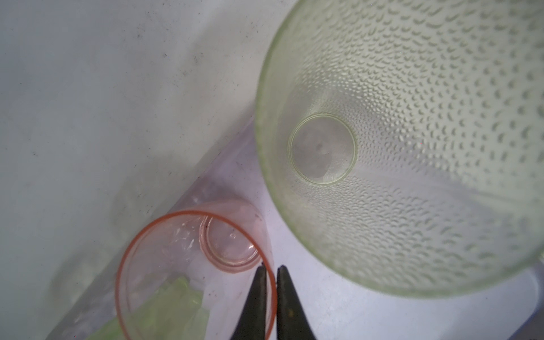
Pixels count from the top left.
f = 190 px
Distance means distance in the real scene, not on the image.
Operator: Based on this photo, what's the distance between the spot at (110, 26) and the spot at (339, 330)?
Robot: 313 millimetres
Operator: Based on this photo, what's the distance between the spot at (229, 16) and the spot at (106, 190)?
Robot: 178 millimetres
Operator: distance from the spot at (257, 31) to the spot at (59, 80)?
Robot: 183 millimetres
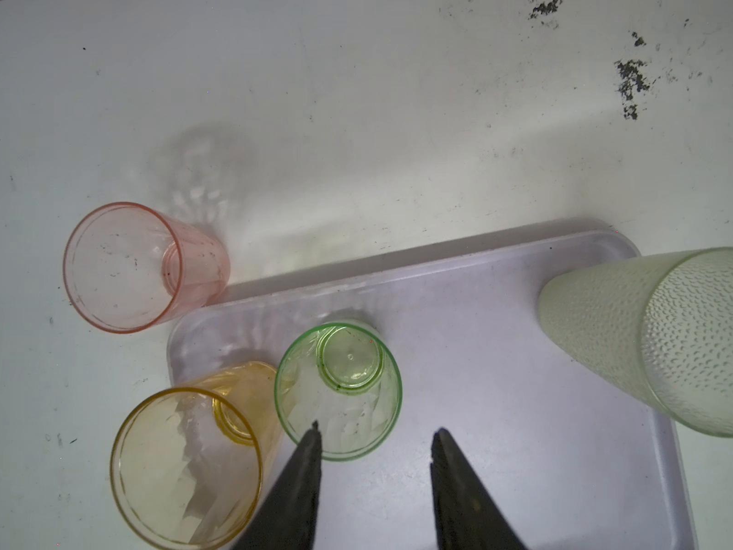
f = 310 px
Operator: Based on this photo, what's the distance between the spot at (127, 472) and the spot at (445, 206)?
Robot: 263 millimetres
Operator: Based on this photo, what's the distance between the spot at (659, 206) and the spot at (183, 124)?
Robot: 400 millimetres
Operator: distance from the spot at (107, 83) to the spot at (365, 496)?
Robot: 392 millimetres
